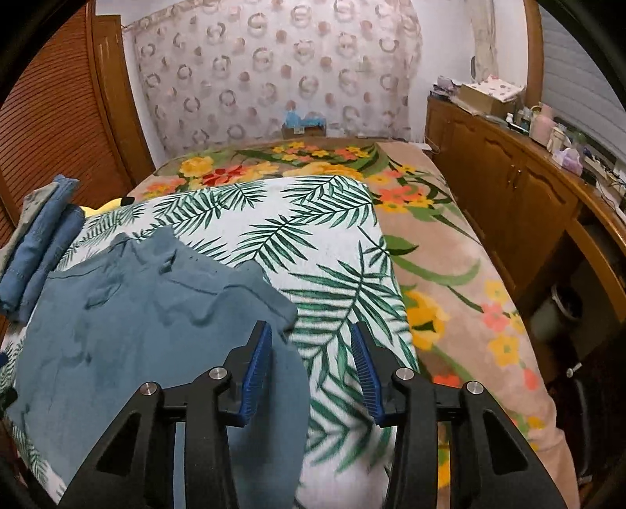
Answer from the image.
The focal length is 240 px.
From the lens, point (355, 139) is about 115.6 centimetres away.
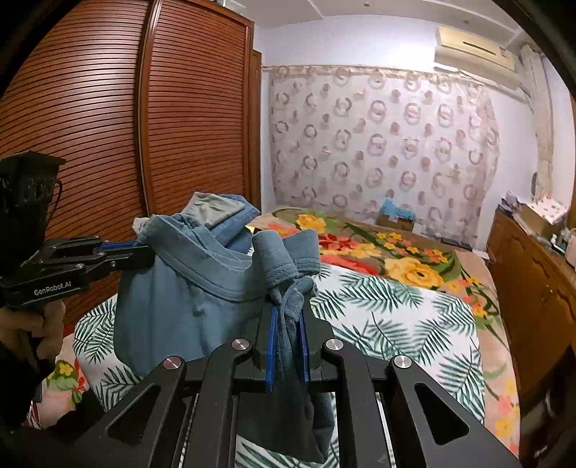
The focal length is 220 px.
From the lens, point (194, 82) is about 75.9 centimetres away.
